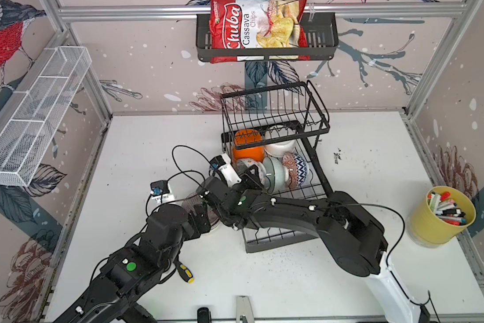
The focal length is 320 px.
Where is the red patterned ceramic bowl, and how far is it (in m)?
(296, 167), 0.932 m
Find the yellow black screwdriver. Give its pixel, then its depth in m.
(183, 271), 0.835 m
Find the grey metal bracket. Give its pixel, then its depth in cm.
(243, 304), 78.0 cm
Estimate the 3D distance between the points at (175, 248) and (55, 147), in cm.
58.0
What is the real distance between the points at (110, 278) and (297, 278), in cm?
49.8
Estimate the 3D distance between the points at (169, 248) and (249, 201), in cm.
19.8
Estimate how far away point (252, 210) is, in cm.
66.5
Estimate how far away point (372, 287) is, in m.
0.584
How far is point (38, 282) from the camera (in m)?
0.873
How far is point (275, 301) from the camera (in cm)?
80.7
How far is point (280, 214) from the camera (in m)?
0.621
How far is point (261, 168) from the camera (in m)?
0.948
